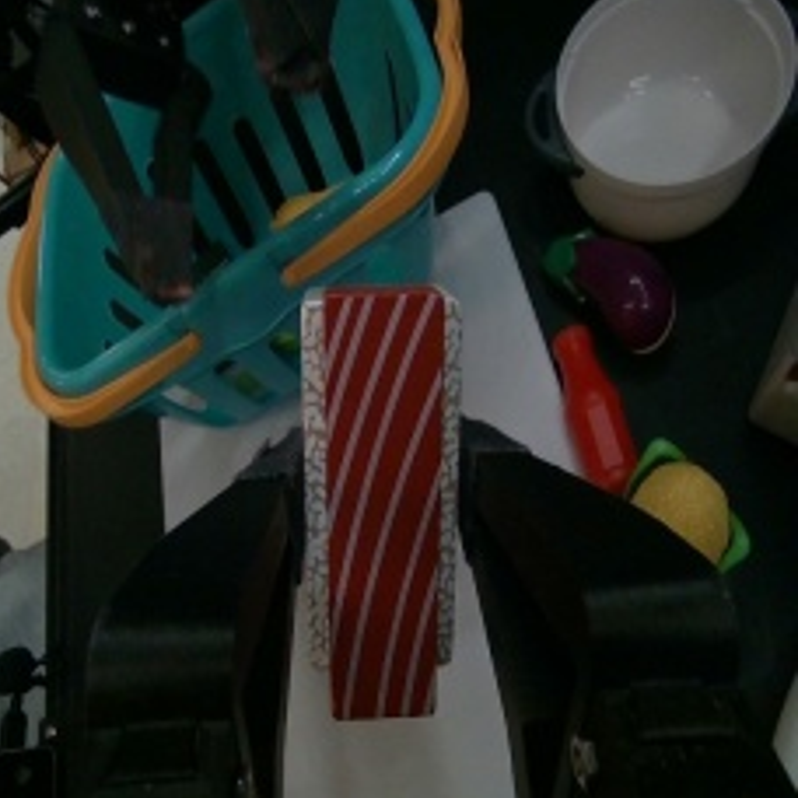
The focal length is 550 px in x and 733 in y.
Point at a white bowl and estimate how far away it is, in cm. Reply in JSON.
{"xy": [673, 92], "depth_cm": 35.2}
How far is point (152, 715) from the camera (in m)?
0.07
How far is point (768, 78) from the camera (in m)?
0.30
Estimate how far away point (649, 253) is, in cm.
30.4
